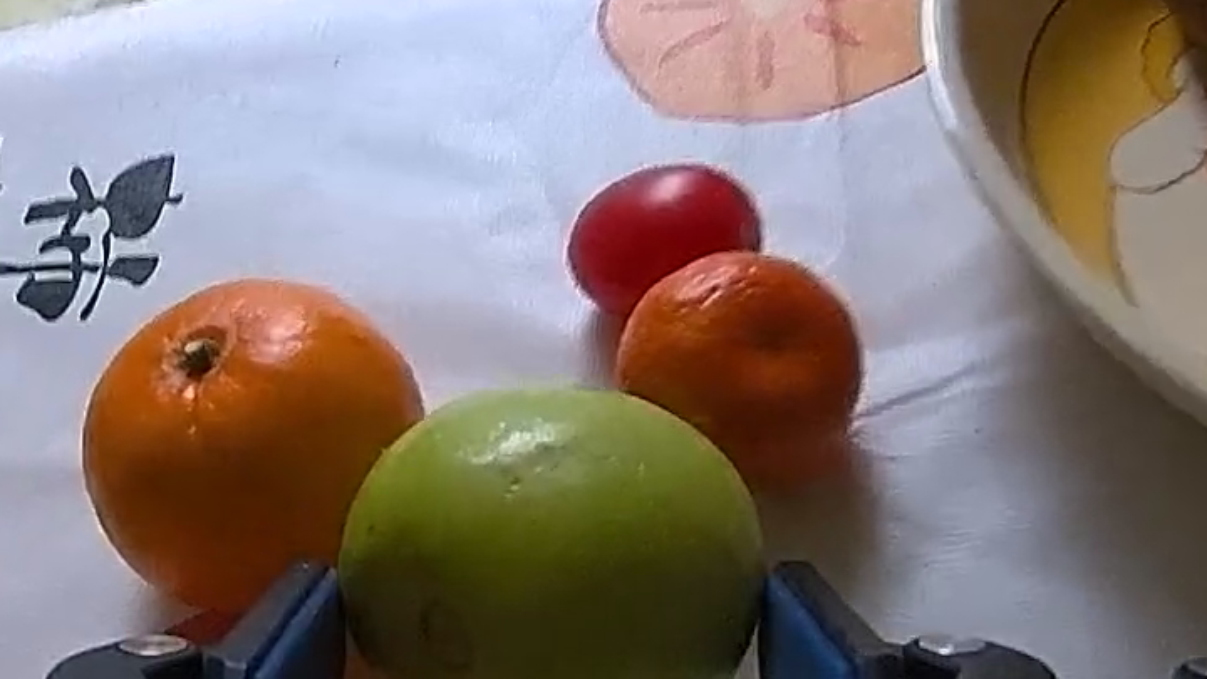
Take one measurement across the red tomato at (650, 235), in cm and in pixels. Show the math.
Real span ≈ 3.5 cm
Endpoints: (574, 277), (742, 185)
Span in pixels = sqrt((742 - 574)^2 + (277 - 185)^2) = 192 px
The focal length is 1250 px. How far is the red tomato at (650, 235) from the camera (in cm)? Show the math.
Depth = focal length * real span / span in pixels = 1250 * 3.5 / 192 = 22.8 cm
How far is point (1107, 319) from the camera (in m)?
0.171
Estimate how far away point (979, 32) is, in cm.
22.8
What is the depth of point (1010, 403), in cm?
20.6
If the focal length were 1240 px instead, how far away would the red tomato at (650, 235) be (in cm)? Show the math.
Depth = focal length * real span / span in pixels = 1240 * 3.5 / 192 = 22.6 cm
